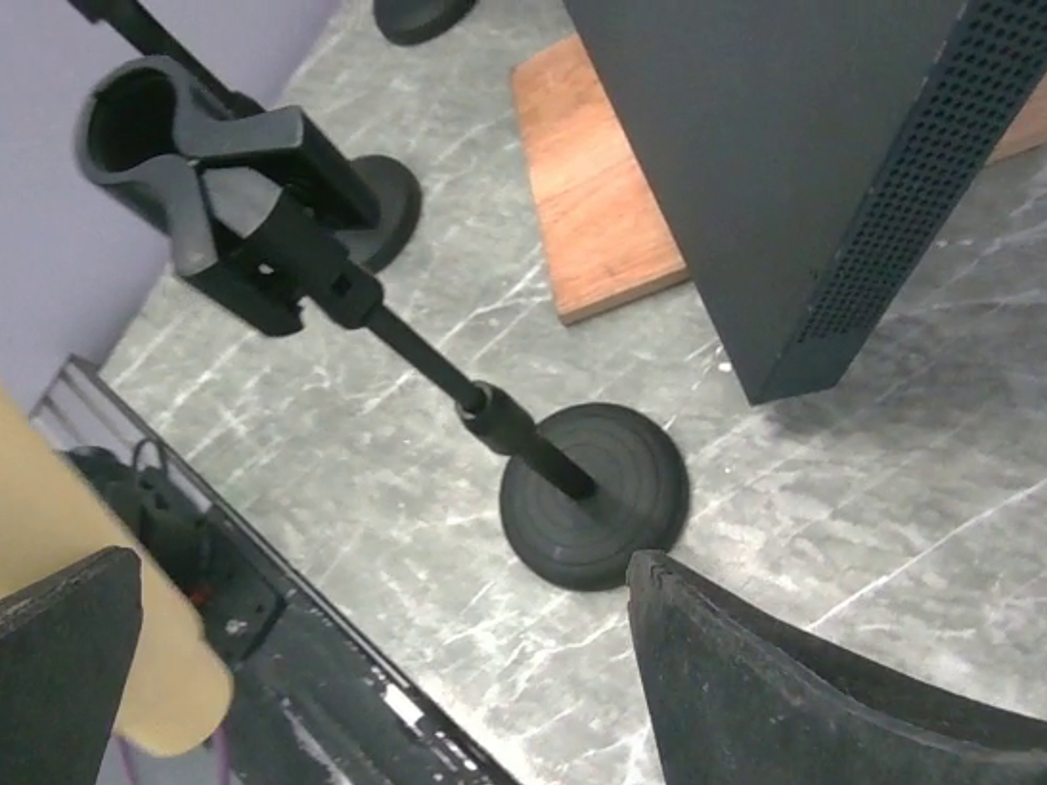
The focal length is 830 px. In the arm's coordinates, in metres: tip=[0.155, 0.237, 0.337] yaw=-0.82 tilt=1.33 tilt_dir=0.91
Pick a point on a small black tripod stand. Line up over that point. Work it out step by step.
Small black tripod stand: pixel (236, 182)
Where the gripper would land: (765, 723)
Error right in the image ≈ -0.046 m
Error up in the image ≈ 0.107 m
Image right, in the arm's axes = (cos(yaw), sin(yaw)) = (cos(-0.82), sin(-0.82)) = (0.682, -0.731)
Image up, in the arm's axes = (-sin(yaw), cos(yaw)) = (0.731, 0.682)
Move = error right * image right + error up * image up = -0.046 * (0.682, -0.731) + 0.107 * (0.731, 0.682) = (0.047, 0.107) m
New position = tip + move = (0.155, 0.237) + (0.047, 0.107) = (0.202, 0.344) m
Length of the move = sqrt(0.047^2 + 0.107^2) = 0.117 m
Lined up already (within 0.02 m)? 0.117 >= 0.02, so no
